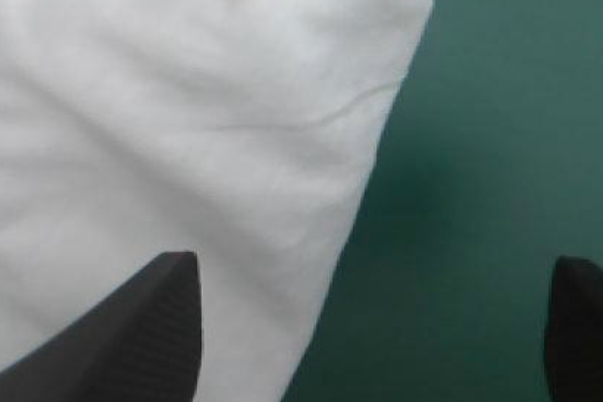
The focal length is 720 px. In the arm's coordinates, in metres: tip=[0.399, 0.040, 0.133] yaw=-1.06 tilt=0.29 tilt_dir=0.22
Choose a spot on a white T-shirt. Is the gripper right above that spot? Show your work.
White T-shirt: pixel (152, 61)
Where the gripper would land: (355, 235)
Offset right in the image ≈ -0.043 m
Offset up in the image ≈ 0.040 m
Image right, in the arm's axes = (cos(yaw), sin(yaw)) = (cos(-1.06), sin(-1.06)) = (0.489, -0.872)
Image up, in the arm's axes = (-sin(yaw), cos(yaw)) = (0.872, 0.489)
Move = offset right · image right + offset up · image up = -0.043 · (0.489, -0.872) + 0.040 · (0.872, 0.489) = (0.014, 0.057) m
New position = tip + move = (0.399, 0.040) + (0.014, 0.057) = (0.413, 0.097) m
Length of the move = √(0.014² + 0.057²) = 0.059 m
Lined up (within 0.02 m)? 0.059 ≥ 0.02, so no
